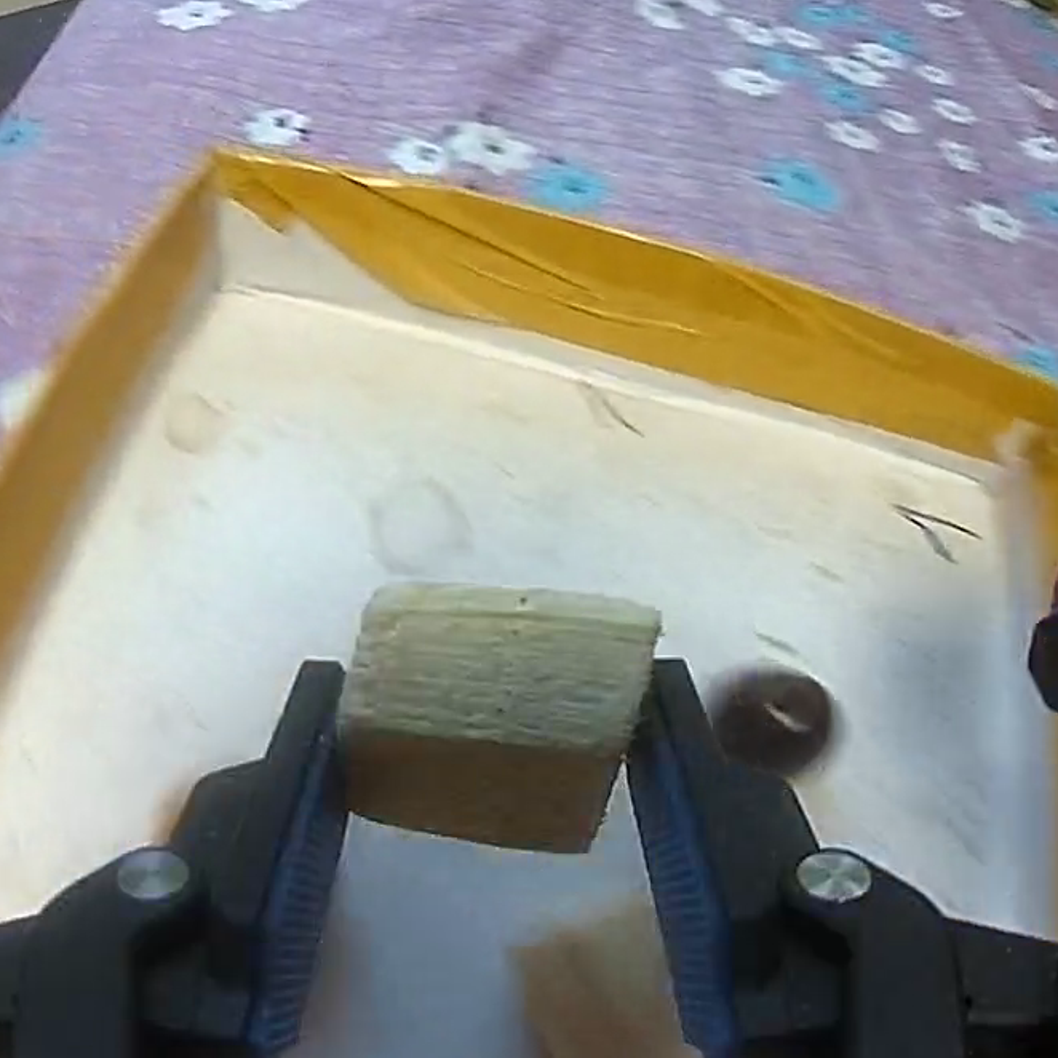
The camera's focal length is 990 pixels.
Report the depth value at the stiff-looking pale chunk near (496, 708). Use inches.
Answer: Roughly 4.0 in from the viewpoint.
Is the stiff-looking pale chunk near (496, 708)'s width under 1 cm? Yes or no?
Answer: no
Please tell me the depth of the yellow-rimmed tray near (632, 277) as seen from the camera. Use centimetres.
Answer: Depth: 22.9 cm.
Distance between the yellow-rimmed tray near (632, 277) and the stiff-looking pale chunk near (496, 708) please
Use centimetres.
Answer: Estimated: 14.8 cm.
